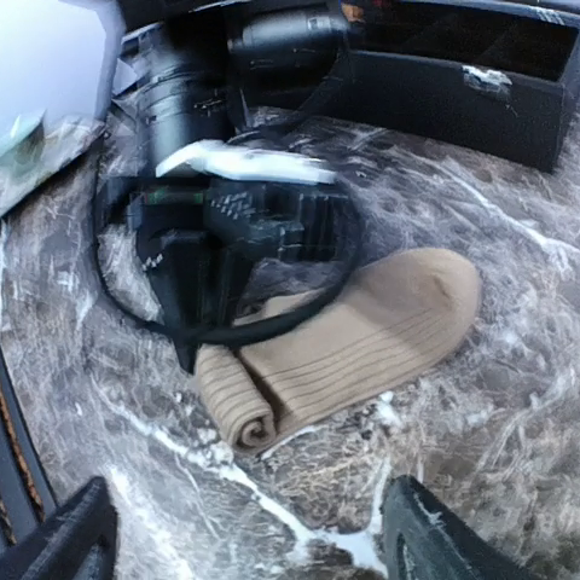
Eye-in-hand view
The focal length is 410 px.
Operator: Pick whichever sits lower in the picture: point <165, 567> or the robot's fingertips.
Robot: Point <165, 567>
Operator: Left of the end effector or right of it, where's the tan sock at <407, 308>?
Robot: Right
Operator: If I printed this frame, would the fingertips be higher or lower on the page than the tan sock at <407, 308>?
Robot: Lower
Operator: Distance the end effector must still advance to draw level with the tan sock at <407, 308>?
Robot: Around 5 inches
